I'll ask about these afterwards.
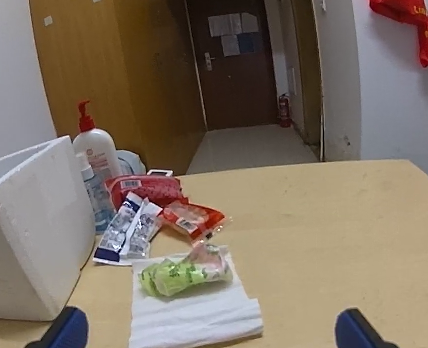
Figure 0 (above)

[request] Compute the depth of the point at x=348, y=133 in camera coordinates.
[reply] 175 centimetres
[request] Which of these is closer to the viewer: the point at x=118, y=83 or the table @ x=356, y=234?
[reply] the table @ x=356, y=234
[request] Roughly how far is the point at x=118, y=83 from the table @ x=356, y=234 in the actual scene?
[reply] 162 centimetres
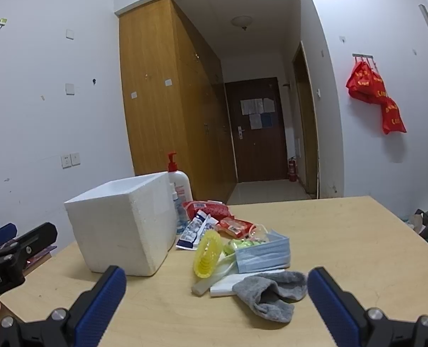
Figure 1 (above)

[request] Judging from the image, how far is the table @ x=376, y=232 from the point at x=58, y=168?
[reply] 157 centimetres
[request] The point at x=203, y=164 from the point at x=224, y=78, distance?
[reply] 261 centimetres
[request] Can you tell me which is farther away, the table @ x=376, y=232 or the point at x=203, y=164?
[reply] the point at x=203, y=164
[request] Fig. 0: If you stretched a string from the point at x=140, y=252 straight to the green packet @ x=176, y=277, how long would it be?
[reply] 10 centimetres
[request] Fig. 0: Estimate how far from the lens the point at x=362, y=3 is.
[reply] 124 centimetres
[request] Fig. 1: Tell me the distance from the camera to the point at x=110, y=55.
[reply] 168 centimetres
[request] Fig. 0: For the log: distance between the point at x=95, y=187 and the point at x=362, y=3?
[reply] 158 centimetres
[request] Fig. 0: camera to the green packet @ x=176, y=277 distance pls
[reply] 27 centimetres
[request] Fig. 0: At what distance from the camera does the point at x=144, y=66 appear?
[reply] 193 centimetres
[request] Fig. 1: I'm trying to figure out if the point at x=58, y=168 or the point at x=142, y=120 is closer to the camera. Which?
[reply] the point at x=58, y=168
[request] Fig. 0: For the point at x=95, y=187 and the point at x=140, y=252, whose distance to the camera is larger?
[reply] the point at x=95, y=187
